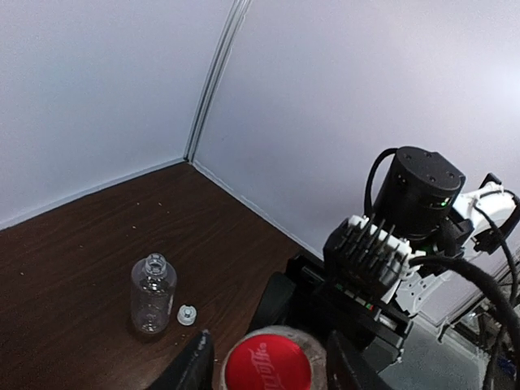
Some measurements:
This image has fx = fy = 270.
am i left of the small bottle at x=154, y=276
No.
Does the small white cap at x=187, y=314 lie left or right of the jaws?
Left.
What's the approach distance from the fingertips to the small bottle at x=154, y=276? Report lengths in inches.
8.1 inches.
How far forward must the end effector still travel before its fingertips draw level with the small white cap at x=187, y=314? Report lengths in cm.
26.4 centimeters.
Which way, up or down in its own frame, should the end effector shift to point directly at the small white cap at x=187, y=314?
Down.
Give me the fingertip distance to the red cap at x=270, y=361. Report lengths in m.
0.015 meters.
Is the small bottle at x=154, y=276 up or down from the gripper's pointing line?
Down.
